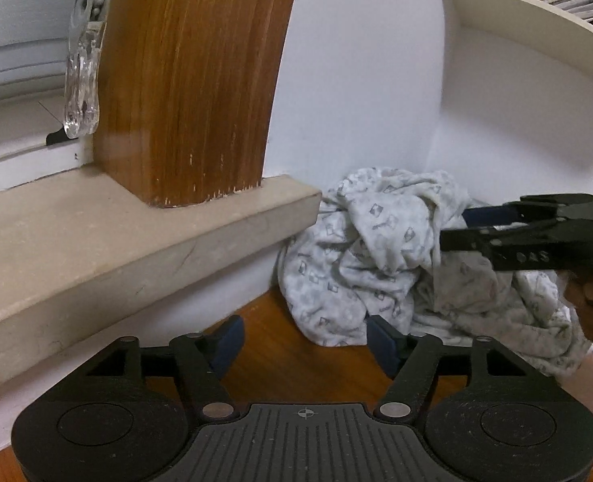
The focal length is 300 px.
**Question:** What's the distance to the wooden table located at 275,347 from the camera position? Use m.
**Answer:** approx. 0.209 m

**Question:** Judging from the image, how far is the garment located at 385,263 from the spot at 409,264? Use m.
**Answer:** approx. 0.019 m

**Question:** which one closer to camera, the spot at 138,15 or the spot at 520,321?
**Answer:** the spot at 138,15

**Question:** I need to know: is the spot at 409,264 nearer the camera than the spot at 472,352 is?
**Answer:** no

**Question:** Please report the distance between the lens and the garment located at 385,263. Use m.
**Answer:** approx. 0.208 m

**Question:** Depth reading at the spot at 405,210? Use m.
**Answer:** approx. 0.201 m

